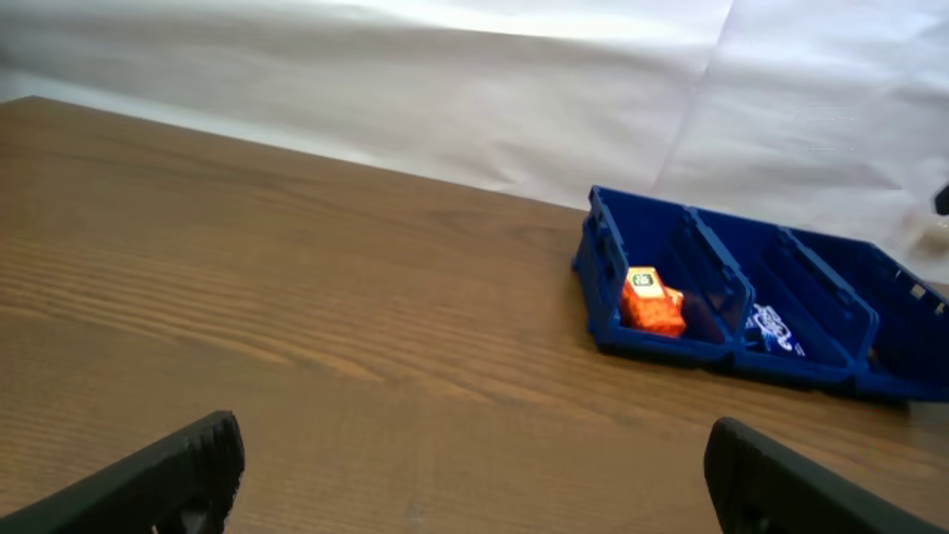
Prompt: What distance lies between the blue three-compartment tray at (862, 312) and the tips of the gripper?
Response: 40.6 centimeters.

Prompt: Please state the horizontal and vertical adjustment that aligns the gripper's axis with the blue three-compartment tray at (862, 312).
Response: Right by 28.9 centimeters / down by 11.9 centimeters.

